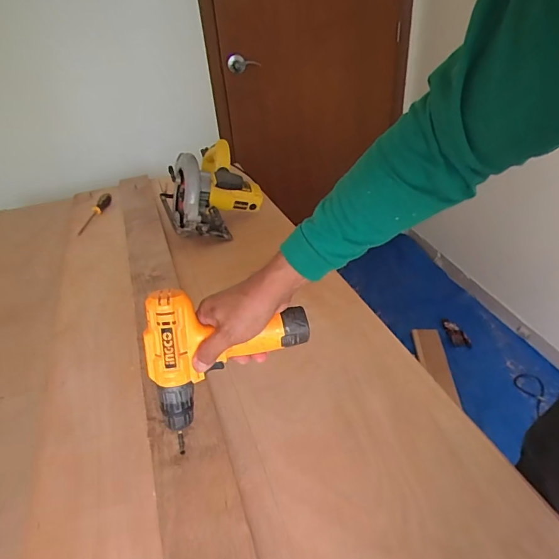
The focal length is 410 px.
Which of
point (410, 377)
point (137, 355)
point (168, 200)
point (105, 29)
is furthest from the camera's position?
point (168, 200)

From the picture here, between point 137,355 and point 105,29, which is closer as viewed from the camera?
point 137,355

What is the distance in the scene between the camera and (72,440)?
59.2 cm

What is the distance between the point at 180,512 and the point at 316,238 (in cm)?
36.6

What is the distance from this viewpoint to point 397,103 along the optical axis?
6.524 ft

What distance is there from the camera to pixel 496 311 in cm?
178.2

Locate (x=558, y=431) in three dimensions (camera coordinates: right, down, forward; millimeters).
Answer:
(334, 182, 490)

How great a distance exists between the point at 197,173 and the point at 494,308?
1.441m

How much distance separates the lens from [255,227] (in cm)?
114.0

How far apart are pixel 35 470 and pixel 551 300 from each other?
1669mm

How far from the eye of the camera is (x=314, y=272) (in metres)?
0.474

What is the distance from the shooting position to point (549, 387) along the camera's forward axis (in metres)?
1.448

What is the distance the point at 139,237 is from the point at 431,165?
863 millimetres

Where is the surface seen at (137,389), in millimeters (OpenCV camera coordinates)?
(-231, 179, 666)

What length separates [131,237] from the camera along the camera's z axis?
3.546 feet

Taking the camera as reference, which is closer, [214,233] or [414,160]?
[414,160]

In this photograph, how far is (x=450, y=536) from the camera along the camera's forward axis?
0.474 m

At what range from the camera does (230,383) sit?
26.71 inches

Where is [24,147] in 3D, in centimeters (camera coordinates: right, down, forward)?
(-75.8, -39.2, 121.8)

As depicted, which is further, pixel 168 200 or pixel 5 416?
pixel 168 200

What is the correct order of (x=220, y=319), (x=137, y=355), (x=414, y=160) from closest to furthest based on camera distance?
(x=414, y=160)
(x=220, y=319)
(x=137, y=355)

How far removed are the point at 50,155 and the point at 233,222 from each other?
2.326 ft

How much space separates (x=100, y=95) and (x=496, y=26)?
1.208 m
